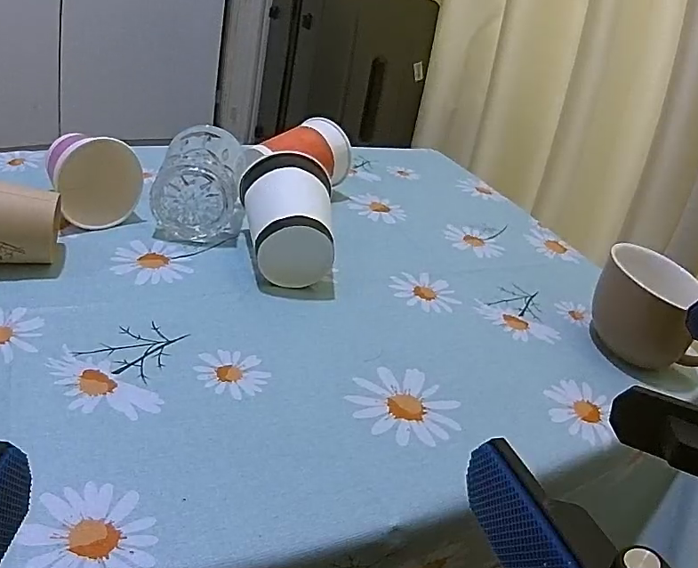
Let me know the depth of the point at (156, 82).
around 1541 millimeters

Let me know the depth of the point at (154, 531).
around 207 millimeters

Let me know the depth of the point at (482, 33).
around 1227 millimeters

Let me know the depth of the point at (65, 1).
around 1271 millimeters

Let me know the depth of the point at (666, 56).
around 820 millimeters

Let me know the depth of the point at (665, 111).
around 836 millimeters

